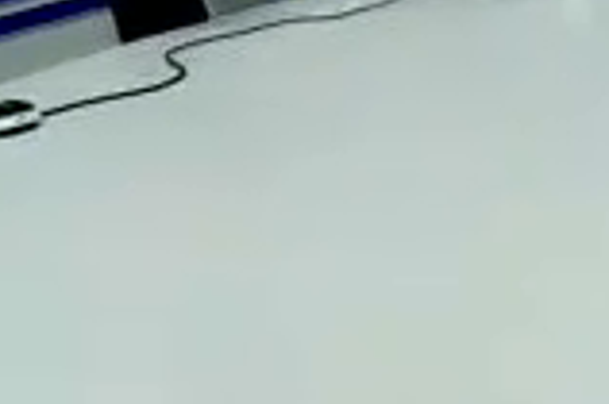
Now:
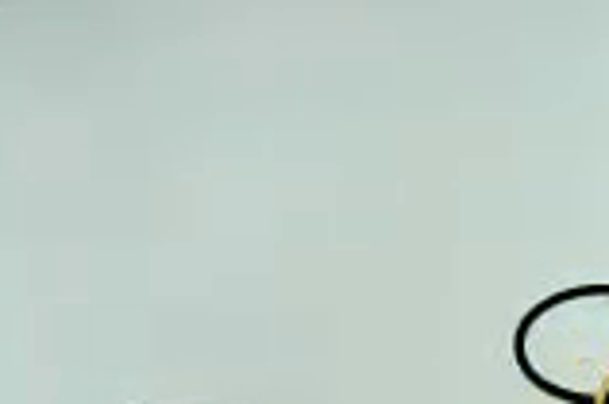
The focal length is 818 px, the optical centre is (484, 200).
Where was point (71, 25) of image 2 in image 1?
[218, 141]
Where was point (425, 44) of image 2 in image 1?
[547, 199]
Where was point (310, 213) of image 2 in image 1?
[445, 345]
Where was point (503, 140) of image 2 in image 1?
out of view
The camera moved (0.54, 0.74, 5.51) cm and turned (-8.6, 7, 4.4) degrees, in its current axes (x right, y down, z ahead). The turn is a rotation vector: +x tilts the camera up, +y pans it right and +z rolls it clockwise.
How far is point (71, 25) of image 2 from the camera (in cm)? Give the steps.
Match in image 1: (218, 141)
Lens distortion: too large to triangulate
Depth by eye ≈ 51.7 cm
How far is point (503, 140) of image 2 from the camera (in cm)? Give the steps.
Match in image 1: out of view, so can't triangulate
Depth by eye ≈ 30.1 cm
